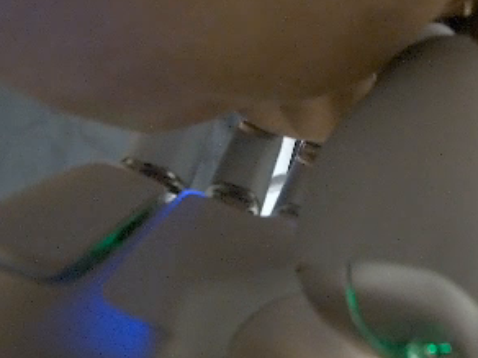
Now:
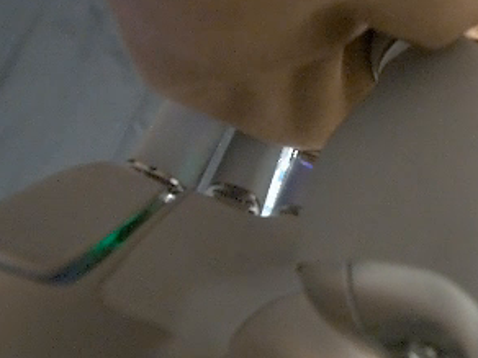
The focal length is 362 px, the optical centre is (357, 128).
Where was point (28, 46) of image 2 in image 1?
out of view
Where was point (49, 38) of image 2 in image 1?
out of view
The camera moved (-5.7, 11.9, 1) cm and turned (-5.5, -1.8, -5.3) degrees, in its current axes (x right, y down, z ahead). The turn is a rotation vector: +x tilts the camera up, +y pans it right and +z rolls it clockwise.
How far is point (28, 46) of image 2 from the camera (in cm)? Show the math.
Same point in image 1: out of view, so can't triangulate
Estimated depth ≈ 56.2 cm
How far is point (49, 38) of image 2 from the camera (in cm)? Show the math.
Same point in image 1: out of view, so can't triangulate
Estimated depth ≈ 57.9 cm
